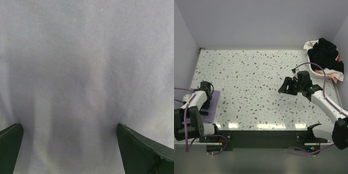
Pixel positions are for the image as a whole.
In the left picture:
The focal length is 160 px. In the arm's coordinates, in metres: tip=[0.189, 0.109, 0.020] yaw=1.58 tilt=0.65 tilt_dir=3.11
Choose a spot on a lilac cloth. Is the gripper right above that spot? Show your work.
Lilac cloth: at (75, 62)
Going straight down, the gripper lands at: (68, 128)
Offset right in the picture ~ 0.007 m
Offset up in the picture ~ 0.058 m
Picture right, in the arm's axes = (cos(yaw), sin(yaw)) = (cos(1.58), sin(1.58)) = (-0.009, 1.000)
Picture up, in the arm's axes = (-sin(yaw), cos(yaw)) = (-1.000, -0.009)
Move = offset right * picture right + offset up * picture up = 0.007 * (-0.009, 1.000) + 0.058 * (-1.000, -0.009) = (-0.058, 0.006) m
Goal = tip + move = (0.189, 0.109) + (-0.058, 0.006) = (0.131, 0.115) m
Distance to move = sqrt((-0.058)**2 + 0.006**2) = 0.058 m
Lined up (within 0.02 m)? 0.058 >= 0.02, so no
